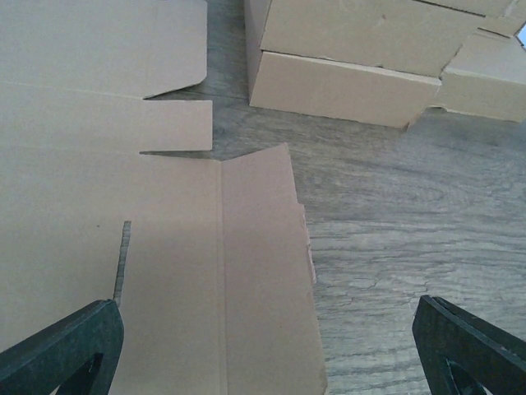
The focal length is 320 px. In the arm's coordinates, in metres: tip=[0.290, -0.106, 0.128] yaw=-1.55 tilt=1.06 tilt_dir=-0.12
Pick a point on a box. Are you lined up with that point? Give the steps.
Box: at (80, 63)
Where the gripper would land if lowered vertically: (221, 370)
Offset right in the image ≈ -0.149 m
Offset up in the image ≈ 0.249 m
Image right, in the arm's axes = (cos(yaw), sin(yaw)) = (cos(-1.55), sin(-1.55)) = (0.021, -1.000)
Image up, in the arm's axes = (-sin(yaw), cos(yaw)) = (1.000, 0.021)
Move = offset right × image right + offset up × image up = -0.149 × (0.021, -1.000) + 0.249 × (1.000, 0.021) = (0.246, 0.154) m
Target = tip + move = (0.290, -0.106) + (0.246, 0.154) = (0.536, 0.048) m
Length of the move = √(0.246² + 0.154²) = 0.290 m
Lined up (within 0.02 m)? 0.290 ≥ 0.02, so no
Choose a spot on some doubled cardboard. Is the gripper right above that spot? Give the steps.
Doubled cardboard: at (218, 312)
Where the gripper would land if lowered vertically: (221, 370)
Offset right in the image ≈ -0.004 m
Offset up in the image ≈ 0.033 m
Image right, in the arm's axes = (cos(yaw), sin(yaw)) = (cos(-1.55), sin(-1.55)) = (0.021, -1.000)
Image up, in the arm's axes = (-sin(yaw), cos(yaw)) = (1.000, 0.021)
Move = offset right × image right + offset up × image up = -0.004 × (0.021, -1.000) + 0.033 × (1.000, 0.021) = (0.033, 0.005) m
Target = tip + move = (0.290, -0.106) + (0.033, 0.005) = (0.323, -0.101) m
Length of the move = √(0.033² + 0.005²) = 0.033 m
Lined up (within 0.02 m)? 0.033 ≥ 0.02, so no
